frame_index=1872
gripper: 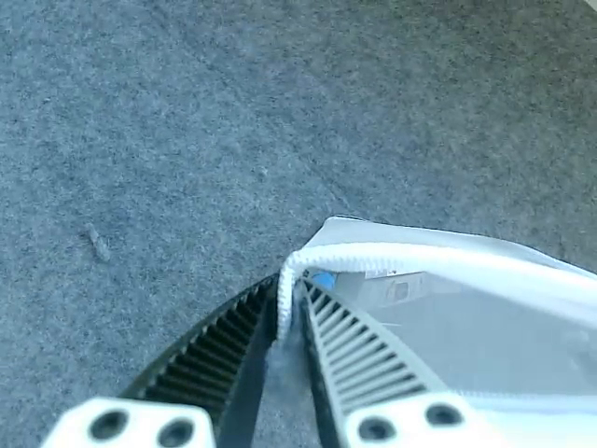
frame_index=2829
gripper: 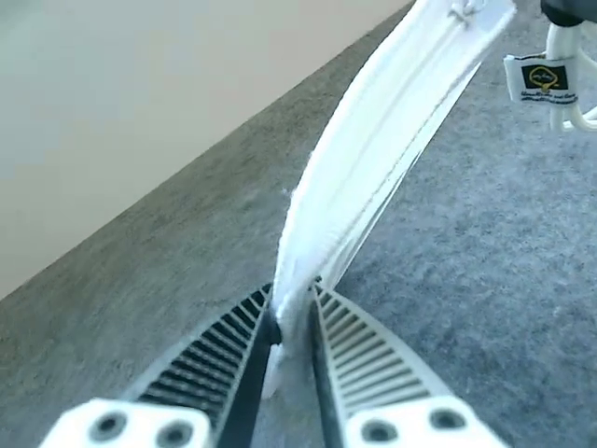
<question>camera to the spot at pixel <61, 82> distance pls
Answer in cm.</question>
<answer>around 39.1 cm</answer>
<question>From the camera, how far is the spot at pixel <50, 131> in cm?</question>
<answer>around 41.2 cm</answer>
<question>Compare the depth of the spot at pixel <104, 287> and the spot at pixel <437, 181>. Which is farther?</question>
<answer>the spot at pixel <104, 287></answer>
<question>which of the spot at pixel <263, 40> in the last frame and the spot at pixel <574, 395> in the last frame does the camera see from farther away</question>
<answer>the spot at pixel <263, 40> in the last frame</answer>
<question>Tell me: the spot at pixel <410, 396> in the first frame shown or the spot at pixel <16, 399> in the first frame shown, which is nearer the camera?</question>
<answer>the spot at pixel <410, 396> in the first frame shown</answer>
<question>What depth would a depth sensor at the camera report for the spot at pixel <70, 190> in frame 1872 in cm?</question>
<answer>around 30.3 cm</answer>
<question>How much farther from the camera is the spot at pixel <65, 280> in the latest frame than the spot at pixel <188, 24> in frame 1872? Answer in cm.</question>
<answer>8.5 cm</answer>
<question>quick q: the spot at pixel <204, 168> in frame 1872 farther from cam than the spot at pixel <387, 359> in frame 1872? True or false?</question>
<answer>true</answer>
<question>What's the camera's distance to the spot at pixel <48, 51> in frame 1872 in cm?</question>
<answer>around 32.8 cm</answer>
